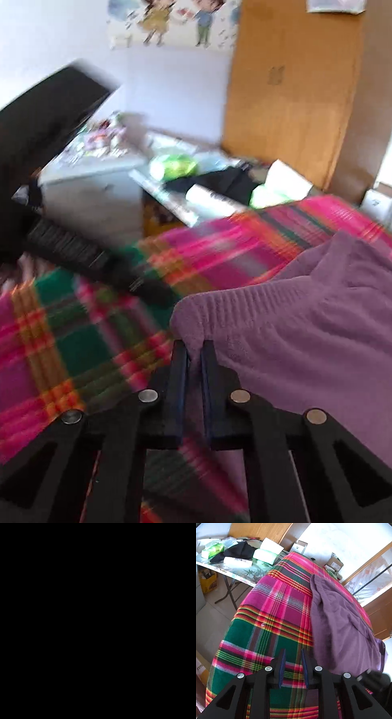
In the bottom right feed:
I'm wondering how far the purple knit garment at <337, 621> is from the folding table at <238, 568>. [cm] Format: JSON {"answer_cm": 45.3}
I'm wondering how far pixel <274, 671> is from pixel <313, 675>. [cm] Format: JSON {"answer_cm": 3.5}
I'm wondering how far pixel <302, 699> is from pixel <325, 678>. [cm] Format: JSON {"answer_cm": 9.2}
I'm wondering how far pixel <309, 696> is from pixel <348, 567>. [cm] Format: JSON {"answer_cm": 154.5}
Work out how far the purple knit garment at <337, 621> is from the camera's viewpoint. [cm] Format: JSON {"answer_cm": 22.3}
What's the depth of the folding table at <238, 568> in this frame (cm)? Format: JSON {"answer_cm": 32.0}
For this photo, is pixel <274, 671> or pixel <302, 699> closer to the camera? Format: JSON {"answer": "pixel <274, 671>"}
